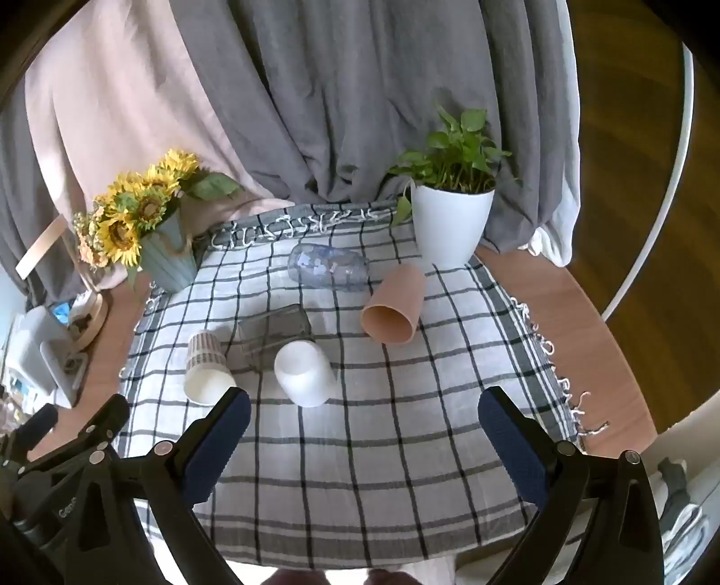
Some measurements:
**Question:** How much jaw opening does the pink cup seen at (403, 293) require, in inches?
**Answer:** It measures about 2.6 in.

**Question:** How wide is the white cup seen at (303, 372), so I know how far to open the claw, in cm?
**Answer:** Close to 6.3 cm.

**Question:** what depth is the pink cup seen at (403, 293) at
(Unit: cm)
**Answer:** 36.0 cm.

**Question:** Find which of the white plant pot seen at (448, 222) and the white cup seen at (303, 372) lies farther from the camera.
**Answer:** My answer is the white plant pot.

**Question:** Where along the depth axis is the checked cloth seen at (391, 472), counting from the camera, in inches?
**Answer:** 10.6 in or so.

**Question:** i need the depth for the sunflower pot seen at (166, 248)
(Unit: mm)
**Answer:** That's 416 mm.

